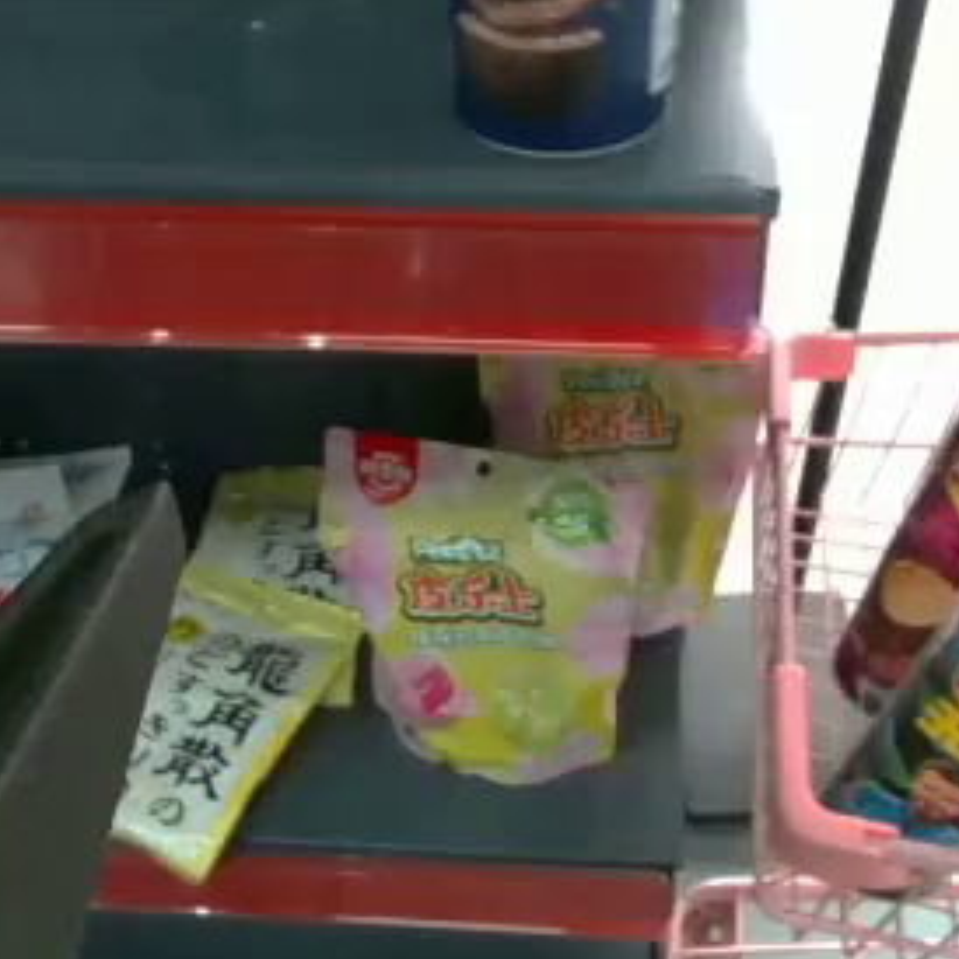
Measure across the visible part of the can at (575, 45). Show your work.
Actual span: about 6.2 cm
Opposite edges: (456, 45), (677, 45)
Apparent span = 677 - 456 = 221 px
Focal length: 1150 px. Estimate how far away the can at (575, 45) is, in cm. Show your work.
Distance from the camera = focal length * actual span / apparent span = 1150 * 6.2 / 221 = 32.3 cm
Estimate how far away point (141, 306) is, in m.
0.341
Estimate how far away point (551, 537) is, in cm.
56.9
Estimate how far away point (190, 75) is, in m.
0.376
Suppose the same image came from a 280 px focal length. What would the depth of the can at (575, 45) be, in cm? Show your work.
Distance from the camera = focal length * actual span / apparent span = 280 * 6.2 / 221 = 7.9 cm
